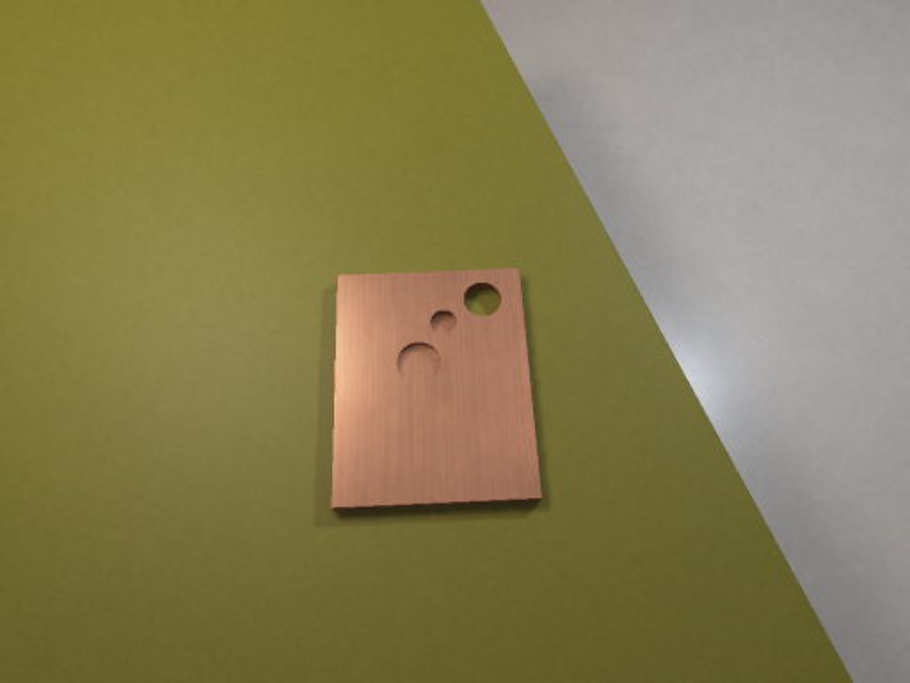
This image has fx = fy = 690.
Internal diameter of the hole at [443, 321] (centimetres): 1.8
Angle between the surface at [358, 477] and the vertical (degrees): 90
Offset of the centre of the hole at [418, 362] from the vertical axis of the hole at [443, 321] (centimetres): 3.4
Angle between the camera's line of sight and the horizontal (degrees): 66
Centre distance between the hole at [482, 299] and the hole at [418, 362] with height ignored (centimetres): 6.4
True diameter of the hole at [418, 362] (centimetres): 3.0
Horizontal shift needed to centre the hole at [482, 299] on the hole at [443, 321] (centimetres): 3.2
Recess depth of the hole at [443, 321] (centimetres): 0.7
